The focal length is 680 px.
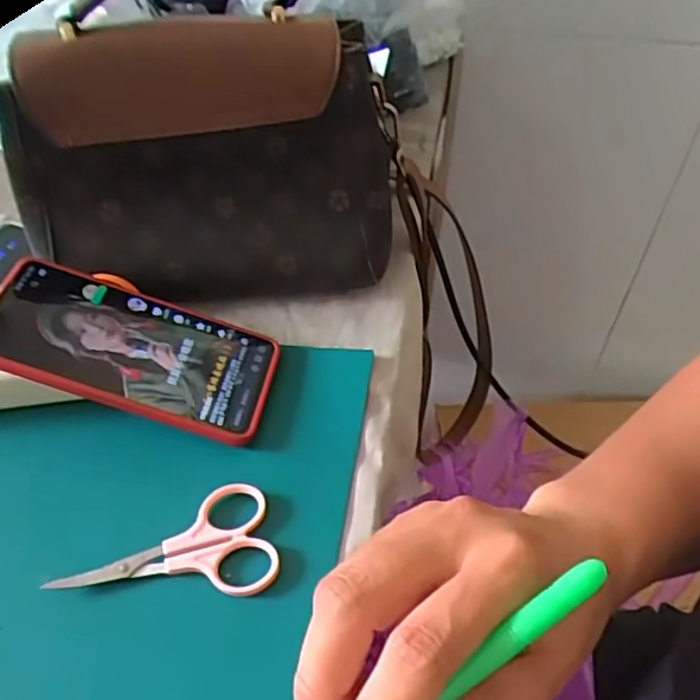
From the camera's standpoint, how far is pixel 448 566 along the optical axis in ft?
0.691

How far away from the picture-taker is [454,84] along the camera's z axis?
2.449ft

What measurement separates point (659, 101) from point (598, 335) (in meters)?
0.390

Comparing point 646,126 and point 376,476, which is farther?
point 646,126

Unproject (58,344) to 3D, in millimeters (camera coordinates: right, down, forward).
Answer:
(-165, -3, 382)

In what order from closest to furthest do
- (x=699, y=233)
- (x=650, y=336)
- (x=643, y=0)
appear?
(x=643, y=0), (x=699, y=233), (x=650, y=336)

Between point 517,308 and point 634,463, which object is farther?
point 517,308

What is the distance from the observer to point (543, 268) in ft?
3.442

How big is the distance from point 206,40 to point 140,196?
101 mm

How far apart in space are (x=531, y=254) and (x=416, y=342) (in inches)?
26.07

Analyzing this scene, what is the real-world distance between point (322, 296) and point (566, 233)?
2.308 ft

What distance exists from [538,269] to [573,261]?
54 mm

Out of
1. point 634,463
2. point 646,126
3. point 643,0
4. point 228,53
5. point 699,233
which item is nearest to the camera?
point 634,463

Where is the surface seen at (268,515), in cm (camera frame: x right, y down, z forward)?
(-4.3, 8.8, 36.2)

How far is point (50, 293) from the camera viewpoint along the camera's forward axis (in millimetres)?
403

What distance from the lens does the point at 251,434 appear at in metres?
0.391

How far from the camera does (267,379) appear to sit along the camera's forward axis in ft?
1.359

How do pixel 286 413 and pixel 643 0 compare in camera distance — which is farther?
pixel 643 0

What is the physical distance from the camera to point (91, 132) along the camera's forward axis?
1.238ft

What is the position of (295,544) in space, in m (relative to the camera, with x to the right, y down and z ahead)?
(-0.028, 0.100, 0.354)

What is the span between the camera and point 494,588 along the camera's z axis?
0.200 meters

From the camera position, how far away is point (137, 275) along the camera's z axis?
0.442 metres

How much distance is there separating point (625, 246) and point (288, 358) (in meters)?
0.704
